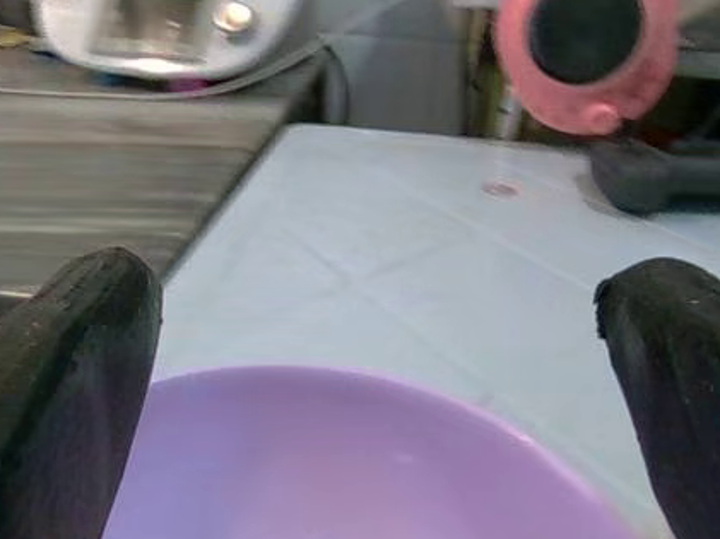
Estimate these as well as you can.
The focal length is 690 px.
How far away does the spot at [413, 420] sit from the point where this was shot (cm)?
It's roughly 19.6 cm from the lens.

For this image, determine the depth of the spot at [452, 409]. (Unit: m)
Roughly 0.193 m from the viewpoint.

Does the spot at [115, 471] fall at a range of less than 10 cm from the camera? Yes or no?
Yes.

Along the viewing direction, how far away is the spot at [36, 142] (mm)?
Estimated at 523 mm.

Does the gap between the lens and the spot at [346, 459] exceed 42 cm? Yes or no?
No.

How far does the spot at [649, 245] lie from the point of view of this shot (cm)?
The spot at [649, 245] sits about 43.3 cm away.

